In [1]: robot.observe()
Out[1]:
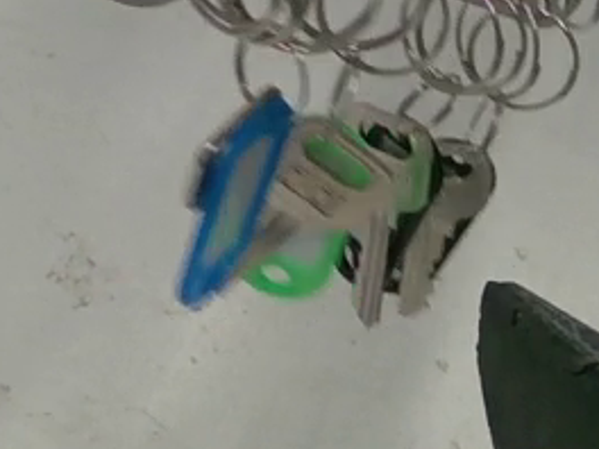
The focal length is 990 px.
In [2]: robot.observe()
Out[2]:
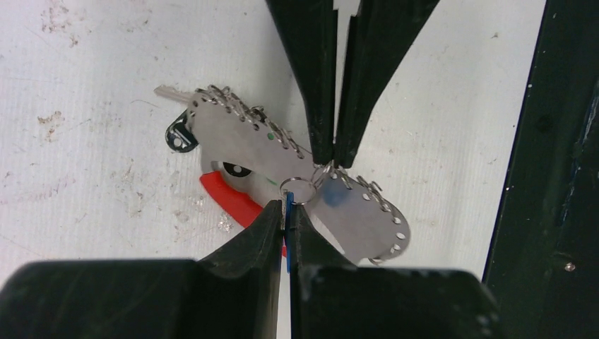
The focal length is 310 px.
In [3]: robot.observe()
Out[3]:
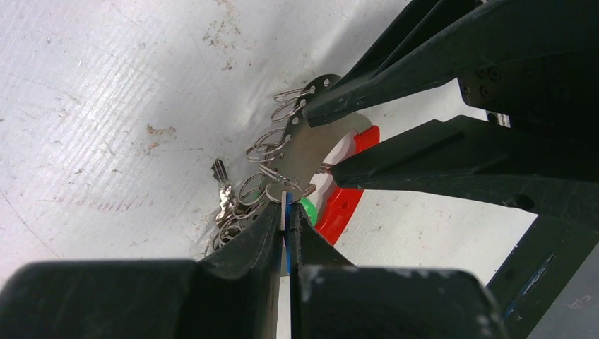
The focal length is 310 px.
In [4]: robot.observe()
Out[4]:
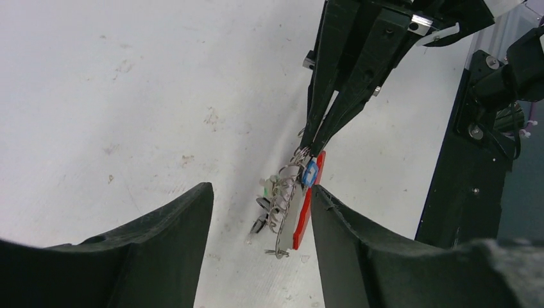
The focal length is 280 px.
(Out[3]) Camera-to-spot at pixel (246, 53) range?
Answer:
It's 6.9 inches away.
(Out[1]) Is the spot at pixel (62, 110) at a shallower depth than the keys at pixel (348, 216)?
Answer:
no
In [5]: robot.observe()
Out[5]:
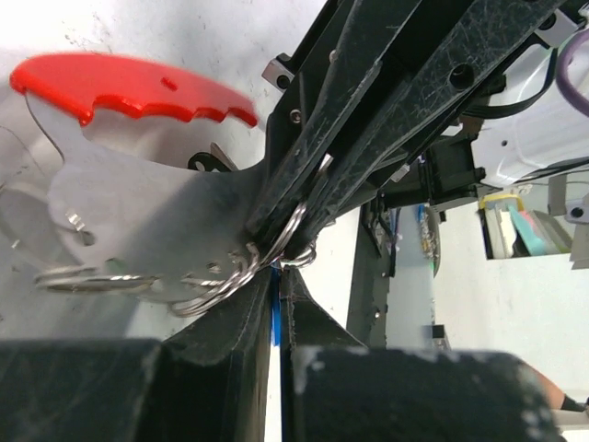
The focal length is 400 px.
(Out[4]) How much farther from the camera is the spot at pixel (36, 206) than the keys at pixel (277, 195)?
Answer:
The spot at pixel (36, 206) sits 2.7 inches further back.
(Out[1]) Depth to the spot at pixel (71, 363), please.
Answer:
That's 15.1 inches.
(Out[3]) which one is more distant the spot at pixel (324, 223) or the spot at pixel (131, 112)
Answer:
The spot at pixel (324, 223) is the more distant one.
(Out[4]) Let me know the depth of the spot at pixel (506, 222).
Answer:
About 18.0 inches from the camera.
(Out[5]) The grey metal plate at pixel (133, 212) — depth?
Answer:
Roughly 4.3 inches from the viewpoint.
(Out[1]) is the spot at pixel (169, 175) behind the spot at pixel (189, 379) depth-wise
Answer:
yes
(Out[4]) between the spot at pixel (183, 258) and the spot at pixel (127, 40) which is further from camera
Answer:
My answer is the spot at pixel (127, 40).
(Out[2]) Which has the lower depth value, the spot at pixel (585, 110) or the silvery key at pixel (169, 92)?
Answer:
Should be the silvery key at pixel (169, 92).
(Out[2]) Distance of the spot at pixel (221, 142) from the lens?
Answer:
The spot at pixel (221, 142) sits about 7.8 inches away.
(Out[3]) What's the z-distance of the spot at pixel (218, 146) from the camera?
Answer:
Maybe 7.3 inches.
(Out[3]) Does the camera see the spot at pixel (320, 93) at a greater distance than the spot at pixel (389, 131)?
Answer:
no
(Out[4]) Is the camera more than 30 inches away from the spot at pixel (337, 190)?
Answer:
no
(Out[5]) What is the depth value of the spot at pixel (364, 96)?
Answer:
The depth is 5.2 inches.
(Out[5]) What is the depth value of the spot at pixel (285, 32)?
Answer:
Maybe 13.3 inches.
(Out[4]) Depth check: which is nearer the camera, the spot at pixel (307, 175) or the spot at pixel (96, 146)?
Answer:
The spot at pixel (307, 175) sits closer.
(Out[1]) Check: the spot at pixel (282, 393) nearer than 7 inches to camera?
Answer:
no
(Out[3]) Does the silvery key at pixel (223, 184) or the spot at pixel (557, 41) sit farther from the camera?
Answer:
The silvery key at pixel (223, 184) lies farther out.
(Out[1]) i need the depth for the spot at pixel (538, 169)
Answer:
Roughly 19.9 inches from the viewpoint.
